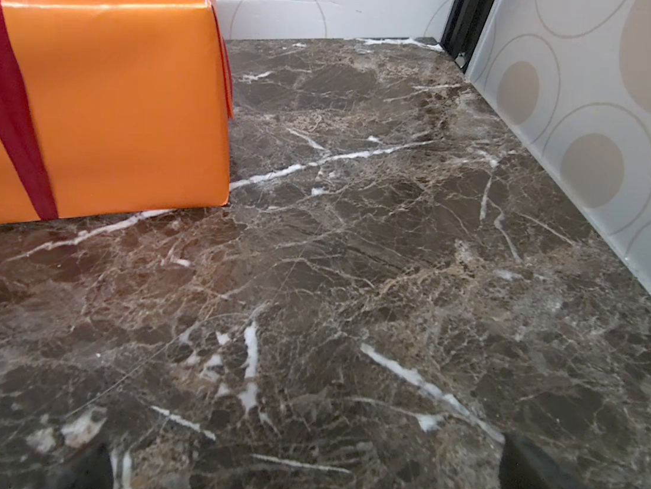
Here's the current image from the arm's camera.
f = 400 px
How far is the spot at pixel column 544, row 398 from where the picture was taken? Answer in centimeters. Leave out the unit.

19.5

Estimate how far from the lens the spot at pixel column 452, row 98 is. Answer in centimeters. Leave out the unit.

35.1

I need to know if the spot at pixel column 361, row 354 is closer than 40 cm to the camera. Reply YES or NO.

YES

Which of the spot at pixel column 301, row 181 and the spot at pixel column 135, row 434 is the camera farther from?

spot at pixel column 301, row 181

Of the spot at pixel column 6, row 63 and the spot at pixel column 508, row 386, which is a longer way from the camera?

spot at pixel column 508, row 386

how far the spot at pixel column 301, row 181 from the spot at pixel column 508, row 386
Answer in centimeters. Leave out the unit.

15.8

